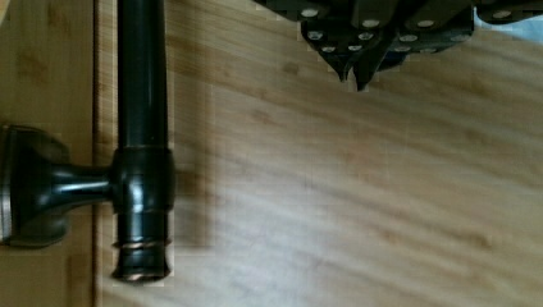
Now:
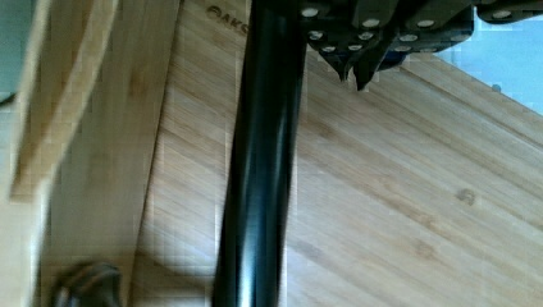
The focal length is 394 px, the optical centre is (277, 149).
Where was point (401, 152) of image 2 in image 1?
[233, 45]
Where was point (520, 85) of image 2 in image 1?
out of view
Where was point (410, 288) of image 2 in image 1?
[254, 147]
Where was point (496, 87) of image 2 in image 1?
out of view
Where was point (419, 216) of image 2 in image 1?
[254, 92]
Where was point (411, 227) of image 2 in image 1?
[249, 101]
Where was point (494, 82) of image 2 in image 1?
out of view
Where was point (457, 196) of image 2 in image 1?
[284, 69]
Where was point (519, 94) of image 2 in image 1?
out of view
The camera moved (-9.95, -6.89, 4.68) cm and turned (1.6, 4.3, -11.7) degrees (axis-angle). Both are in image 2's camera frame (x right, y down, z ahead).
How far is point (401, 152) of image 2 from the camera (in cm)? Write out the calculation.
Same point in image 1: (233, 45)
Lens distortion: small
Without the rotation = (233, 45) rotated by (-1.6, -4.3, 11.7) degrees = (224, 46)
Parallax in x = 224 − 401 = -177 px
Pixels from centre = 224 − 277 = -53 px
Depth = (focal length × move right − pixels from centre × move ahead) / parallax = (394 × (-9.95) − (-53) × 4.68) / (-177) = (-3920.3 − (-248.04)) / (-177) = -3672.26 / (-177) = 20.7 cm
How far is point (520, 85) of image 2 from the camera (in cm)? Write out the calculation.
Same point in image 1: out of view, so can't triangulate
Depth by eye ≈ 22.9 cm
